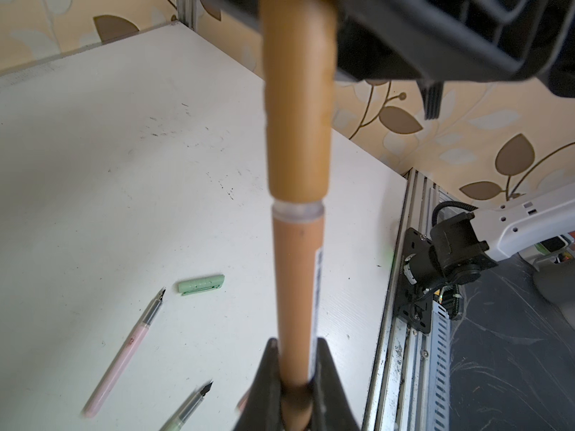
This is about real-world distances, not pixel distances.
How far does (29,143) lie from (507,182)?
94.1 cm

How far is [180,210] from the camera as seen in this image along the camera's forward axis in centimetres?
37.6

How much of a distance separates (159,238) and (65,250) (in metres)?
0.10

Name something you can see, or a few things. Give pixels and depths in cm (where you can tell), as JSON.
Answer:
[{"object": "tan cap", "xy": [298, 112], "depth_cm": 3.9}, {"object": "clear collar", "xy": [297, 211]}, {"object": "tan pen", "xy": [297, 284], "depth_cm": 5.4}]

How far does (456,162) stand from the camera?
0.60 meters

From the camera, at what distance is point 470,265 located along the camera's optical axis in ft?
1.15

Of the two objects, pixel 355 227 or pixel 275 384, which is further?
pixel 355 227

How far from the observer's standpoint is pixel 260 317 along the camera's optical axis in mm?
336

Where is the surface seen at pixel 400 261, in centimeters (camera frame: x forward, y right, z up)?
(46.8, 22.6, -8.6)

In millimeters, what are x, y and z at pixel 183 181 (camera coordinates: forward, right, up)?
(402, -169, 52)

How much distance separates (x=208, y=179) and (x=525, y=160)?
2.293ft

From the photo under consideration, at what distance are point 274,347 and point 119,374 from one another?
0.27 m

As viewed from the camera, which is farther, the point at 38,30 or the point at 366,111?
the point at 366,111

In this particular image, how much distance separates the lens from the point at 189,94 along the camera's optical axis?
1.663 ft

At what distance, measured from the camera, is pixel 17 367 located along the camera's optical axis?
9.63 inches

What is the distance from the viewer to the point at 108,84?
450 mm

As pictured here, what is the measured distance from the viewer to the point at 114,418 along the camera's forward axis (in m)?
0.25
